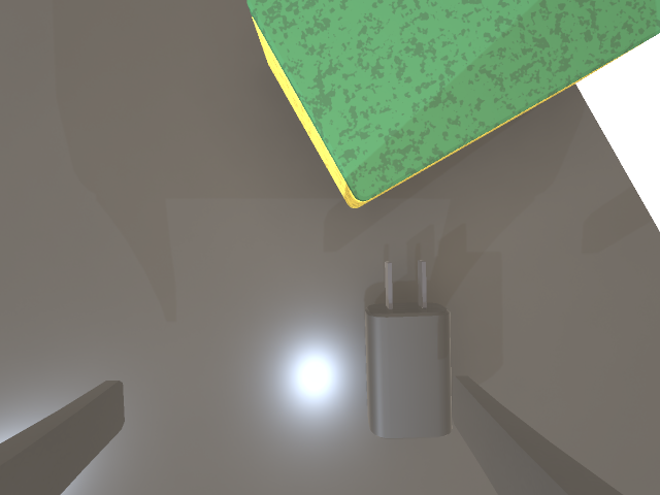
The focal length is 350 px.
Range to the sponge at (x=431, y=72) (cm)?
10.2 centimeters
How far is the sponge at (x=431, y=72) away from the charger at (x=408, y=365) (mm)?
96 millimeters
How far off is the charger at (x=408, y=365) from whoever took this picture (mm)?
124 millimeters
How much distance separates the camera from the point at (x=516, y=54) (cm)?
10.2 centimeters
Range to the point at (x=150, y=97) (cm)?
13.9 centimeters
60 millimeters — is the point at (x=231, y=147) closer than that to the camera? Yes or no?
no
